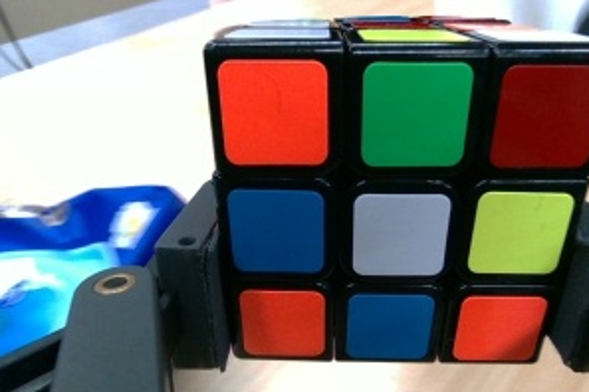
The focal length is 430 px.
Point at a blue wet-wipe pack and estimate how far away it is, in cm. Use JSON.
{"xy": [20, 262], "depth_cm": 19.7}
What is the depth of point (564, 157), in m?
0.067
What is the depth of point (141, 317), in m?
0.060
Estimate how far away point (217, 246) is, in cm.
7.4
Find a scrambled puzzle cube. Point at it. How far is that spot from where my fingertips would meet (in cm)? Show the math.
Where the fingertips would meet: at (369, 222), depth ≈ 11.4 cm
Scrambled puzzle cube: at (399, 202), depth ≈ 7.1 cm
Forward = object depth − fingertip depth = 7.1 − 11.4 = -4.3 cm
Right of the fingertips ≈ 0.1 cm
Down from the fingertips ≈ -0.6 cm
Distance = √(forward² + right² + down²) = √((-4.3)² + 0.1² + (-0.6)²) = 4.3 cm
